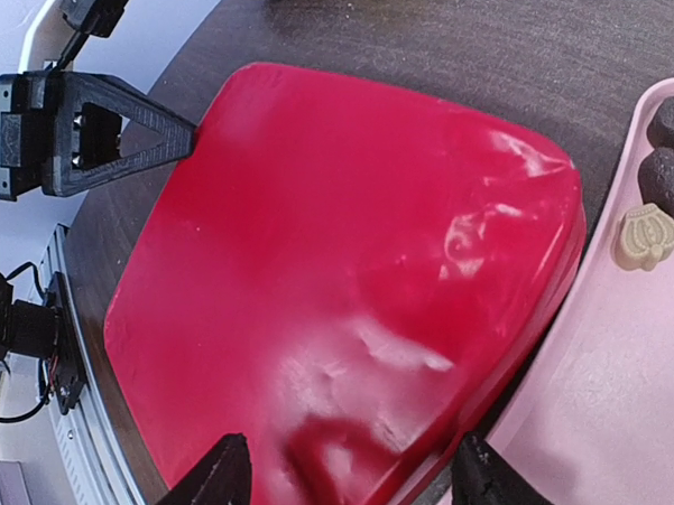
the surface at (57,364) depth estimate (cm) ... 34
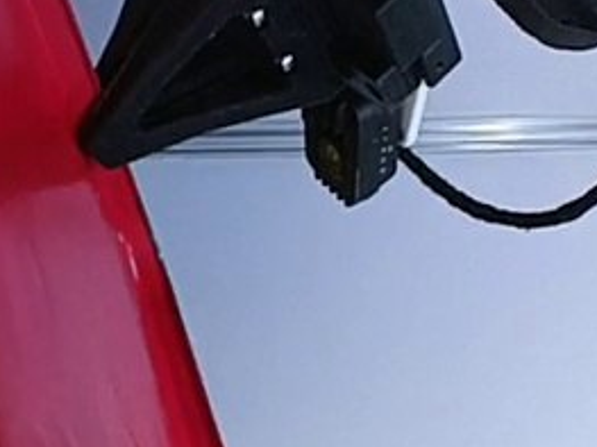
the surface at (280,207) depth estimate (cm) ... 88
